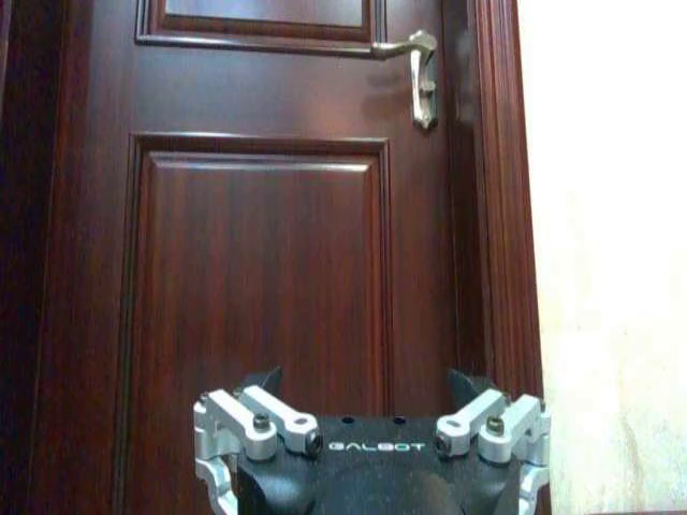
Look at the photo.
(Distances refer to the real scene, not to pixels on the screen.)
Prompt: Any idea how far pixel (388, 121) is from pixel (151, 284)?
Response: About 459 millimeters apart.

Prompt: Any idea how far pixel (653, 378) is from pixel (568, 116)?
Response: About 333 millimeters apart.

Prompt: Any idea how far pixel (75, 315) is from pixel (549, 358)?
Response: About 736 millimeters apart.

